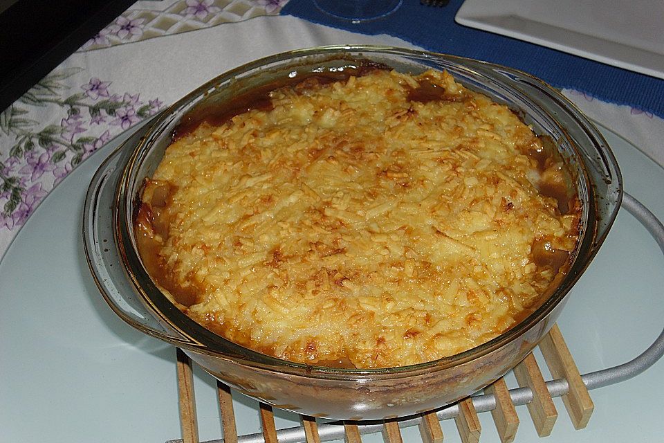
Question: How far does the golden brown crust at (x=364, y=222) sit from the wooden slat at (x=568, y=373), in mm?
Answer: My estimate is 129 mm.

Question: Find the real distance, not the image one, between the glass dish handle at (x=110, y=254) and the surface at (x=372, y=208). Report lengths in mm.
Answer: About 133 mm, straight-line.

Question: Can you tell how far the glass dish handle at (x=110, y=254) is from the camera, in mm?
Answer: Maybe 555 mm.

